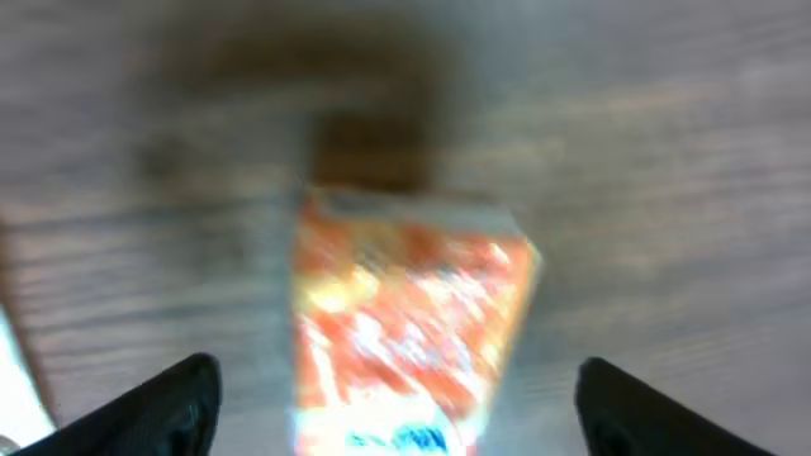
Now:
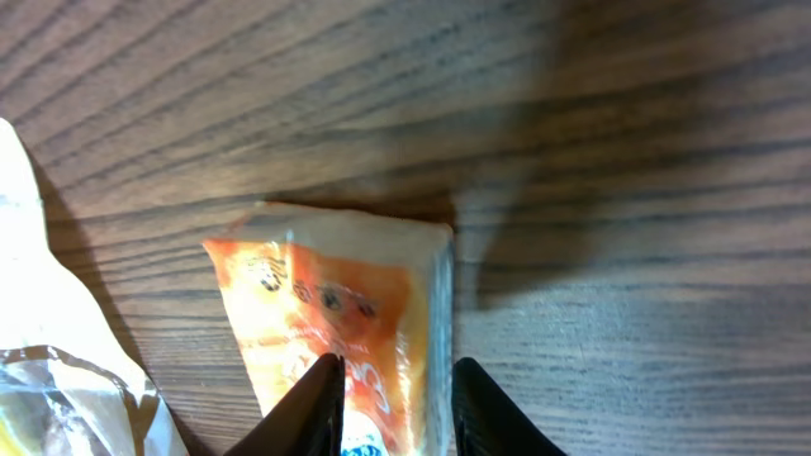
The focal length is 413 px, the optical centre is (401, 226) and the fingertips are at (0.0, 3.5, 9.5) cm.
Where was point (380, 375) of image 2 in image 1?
[470, 345]
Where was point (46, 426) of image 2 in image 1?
out of view
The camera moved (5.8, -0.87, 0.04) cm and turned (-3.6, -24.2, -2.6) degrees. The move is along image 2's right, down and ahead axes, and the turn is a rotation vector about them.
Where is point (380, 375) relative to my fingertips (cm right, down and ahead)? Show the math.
Same point in image 1: (470, 345)
Lens distortion: small
Without the rotation = (470, 345) rotated by (3.6, 24.2, 2.6) degrees = (666, 344)
Parallax in x = 666 - 380 = 286 px
Pixels from centre = 666 - 401 = 265 px
Depth = (focal length · move right - pixels from centre · move ahead) / parallax = (413 · 5.8 - 265 · 0.04) / 286 = (2395.4 - 10.6) / 286 = 2384.8 / 286 = 8.3 cm
Right of the camera = (x - centre x) · depth / focal length = (380 - 401) · 8.3 / 413 = -0.4 cm
Down from the camera = (y - centre y) · depth / focal length = (375 - 226) · 8.3 / 413 = 3.0 cm
From the fingertips = (right, down, depth) - fingertips = (-0.4, 3.0, 8.3) - (0.0, 3.5, 9.5) = (-0.4, -0.5, -1.2) cm
Is that point where the fingertips would close? yes
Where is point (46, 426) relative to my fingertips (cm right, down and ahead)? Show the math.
Same point in image 1: out of view, so can't triangulate
Estimated depth ≈ 16.1 cm
Right of the camera ≈ -14.0 cm
Down from the camera ≈ 7.9 cm
From the fingertips = (right, down, depth) - fingertips = (-14.0, 7.9, 16.1) - (0.0, 3.5, 9.5) = (-14.0, 4.4, 6.6) cm
Is that point where the fingertips would close? no
